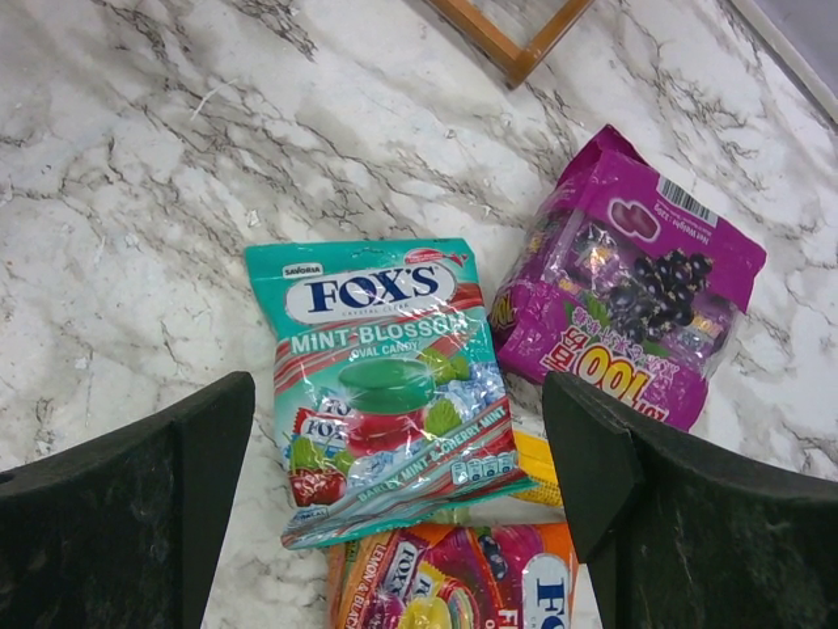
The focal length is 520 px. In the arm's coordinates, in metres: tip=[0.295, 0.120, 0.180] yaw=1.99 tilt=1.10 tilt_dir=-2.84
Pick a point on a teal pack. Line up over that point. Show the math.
Teal pack: at (394, 419)
Spot straight below the gripper: (348, 400)
Gap right in the picture: about 0.024 m
Gap up in the picture: about -0.010 m
Picture right, in the arm's axes = (cos(yaw), sin(yaw)) = (cos(1.99), sin(1.99)) = (-0.407, 0.913)
Picture up, in the arm's axes = (-sin(yaw), cos(yaw)) = (-0.913, -0.407)
Move = gap right * picture right + gap up * picture up = 0.024 * (-0.407, 0.913) + (-0.010) * (-0.913, -0.407) = (-0.001, 0.026) m
New position = tip + move = (0.295, 0.120) + (-0.001, 0.026) = (0.294, 0.146) m
Length of the move = sqrt((-0.001)^2 + 0.026^2) = 0.026 m
Lined up already (within 0.02 m)? 0.026 >= 0.02, so no
